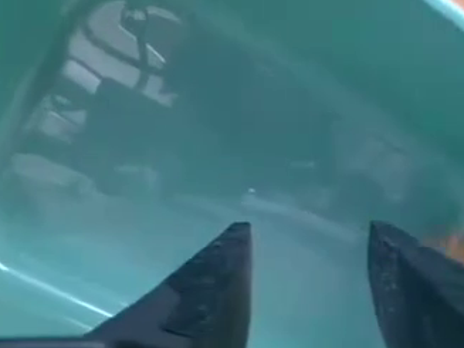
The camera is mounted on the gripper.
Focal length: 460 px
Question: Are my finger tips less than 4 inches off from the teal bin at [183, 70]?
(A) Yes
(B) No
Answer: (A) Yes

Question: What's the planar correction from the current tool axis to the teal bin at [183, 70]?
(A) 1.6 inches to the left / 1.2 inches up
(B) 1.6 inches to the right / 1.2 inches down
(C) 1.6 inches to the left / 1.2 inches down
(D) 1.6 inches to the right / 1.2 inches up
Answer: (A) 1.6 inches to the left / 1.2 inches up

